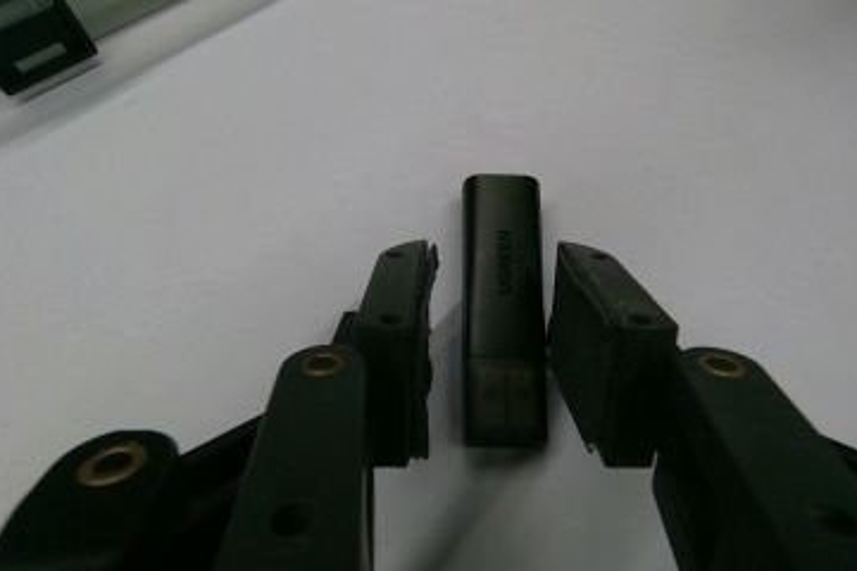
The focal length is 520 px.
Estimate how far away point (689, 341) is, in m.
0.11
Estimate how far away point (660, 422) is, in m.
0.07
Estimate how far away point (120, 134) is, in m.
0.14
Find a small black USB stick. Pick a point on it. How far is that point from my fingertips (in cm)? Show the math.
Where the fingertips would meet: at (503, 294), depth ≈ 11.2 cm
Small black USB stick: at (503, 310), depth ≈ 10.1 cm
Ahead = object depth − fingertip depth = 10.1 − 11.2 = -1.1 cm
Right of the fingertips ≈ -0.1 cm
Down from the fingertips ≈ 0.3 cm
Distance = √(ahead² + right² + down²) = √((-1.1)² + (-0.1)² + 0.3²) = 1.1 cm
